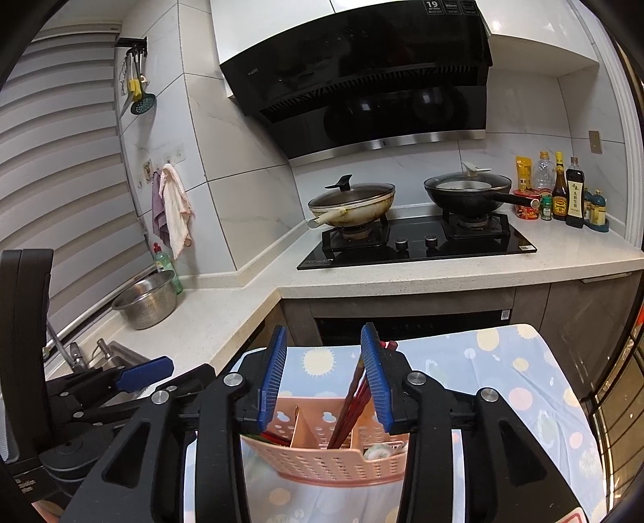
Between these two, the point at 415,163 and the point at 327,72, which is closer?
the point at 327,72

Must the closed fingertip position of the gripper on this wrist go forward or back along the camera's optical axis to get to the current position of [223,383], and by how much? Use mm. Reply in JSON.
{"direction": "back", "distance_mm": 55}

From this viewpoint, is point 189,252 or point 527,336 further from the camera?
point 189,252

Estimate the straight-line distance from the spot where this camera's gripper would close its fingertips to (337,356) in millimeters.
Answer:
363

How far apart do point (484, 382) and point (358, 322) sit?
425 mm

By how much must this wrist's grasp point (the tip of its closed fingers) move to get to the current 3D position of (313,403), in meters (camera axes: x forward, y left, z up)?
(0.121, 0.013, -0.112)

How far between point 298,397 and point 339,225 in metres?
0.66

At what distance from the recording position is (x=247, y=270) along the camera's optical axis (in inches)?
31.83

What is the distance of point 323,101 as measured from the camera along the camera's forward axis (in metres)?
0.79

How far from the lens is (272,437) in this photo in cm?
27.2

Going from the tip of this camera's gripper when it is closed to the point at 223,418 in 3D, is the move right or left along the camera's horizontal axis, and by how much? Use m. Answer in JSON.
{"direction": "left", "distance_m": 0.030}

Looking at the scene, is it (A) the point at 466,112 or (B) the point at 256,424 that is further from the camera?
(A) the point at 466,112

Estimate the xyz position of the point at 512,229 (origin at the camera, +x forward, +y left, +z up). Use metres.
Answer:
(0.674, -0.651, 0.142)

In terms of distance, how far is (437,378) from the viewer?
1.231 feet

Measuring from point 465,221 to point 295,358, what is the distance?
694 millimetres

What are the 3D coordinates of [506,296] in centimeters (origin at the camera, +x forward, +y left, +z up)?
(52.6, -48.0, -6.9)

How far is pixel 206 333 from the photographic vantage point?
1.888 ft

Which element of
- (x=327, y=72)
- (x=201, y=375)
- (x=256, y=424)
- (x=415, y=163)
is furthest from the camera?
(x=415, y=163)

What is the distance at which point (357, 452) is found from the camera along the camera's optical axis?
0.593 feet

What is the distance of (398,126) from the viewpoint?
2.750 feet

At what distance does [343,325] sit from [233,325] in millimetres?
327

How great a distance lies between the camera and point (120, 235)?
0.76 m

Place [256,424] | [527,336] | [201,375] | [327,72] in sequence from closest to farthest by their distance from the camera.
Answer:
1. [256,424]
2. [201,375]
3. [527,336]
4. [327,72]

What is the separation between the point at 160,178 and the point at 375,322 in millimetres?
858

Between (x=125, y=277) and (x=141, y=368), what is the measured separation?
0.91m

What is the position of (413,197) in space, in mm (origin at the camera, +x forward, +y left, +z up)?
(1040, -405, 329)

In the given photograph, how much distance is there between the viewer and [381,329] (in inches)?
27.66
